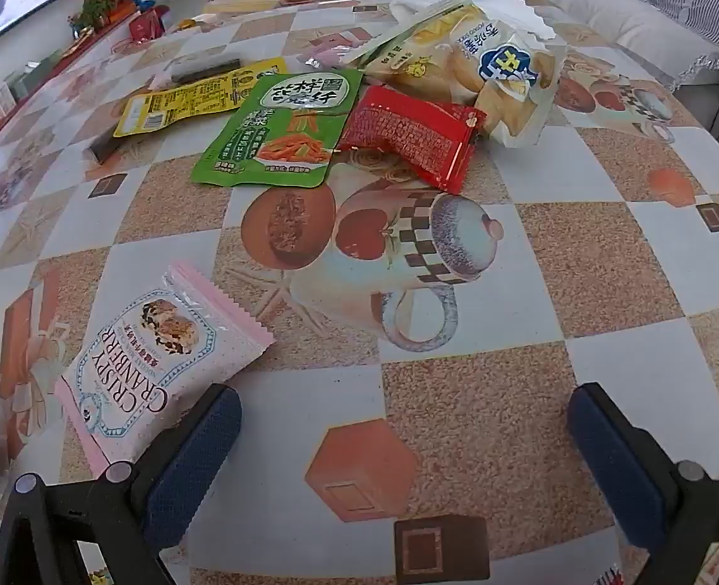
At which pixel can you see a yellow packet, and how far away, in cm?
column 191, row 98, 22.7 cm
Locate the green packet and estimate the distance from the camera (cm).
column 280, row 131, 18.9 cm
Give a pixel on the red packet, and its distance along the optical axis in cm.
column 412, row 138, 15.8 cm
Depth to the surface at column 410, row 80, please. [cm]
around 16.8 cm
